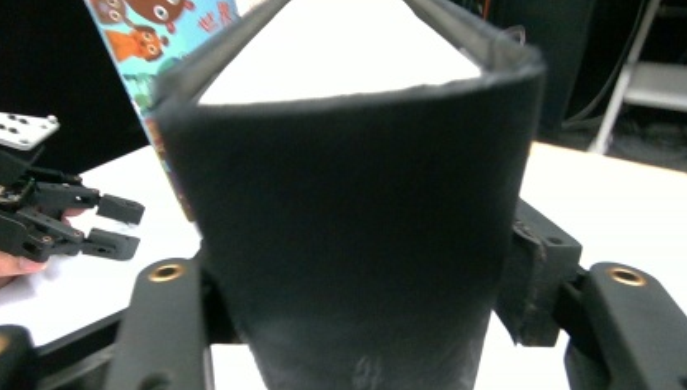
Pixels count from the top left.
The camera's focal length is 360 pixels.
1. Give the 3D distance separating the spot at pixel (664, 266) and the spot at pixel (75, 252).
0.462 meters
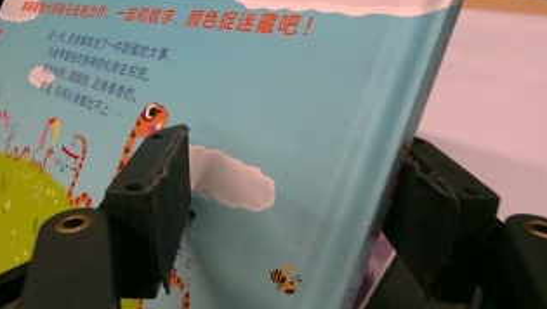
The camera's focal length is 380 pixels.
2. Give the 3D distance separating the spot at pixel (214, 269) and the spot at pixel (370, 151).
0.049 meters
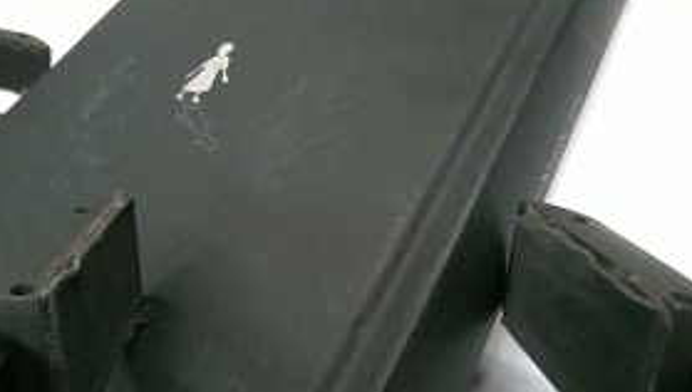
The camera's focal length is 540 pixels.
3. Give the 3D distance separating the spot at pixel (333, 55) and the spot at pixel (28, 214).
0.080 meters
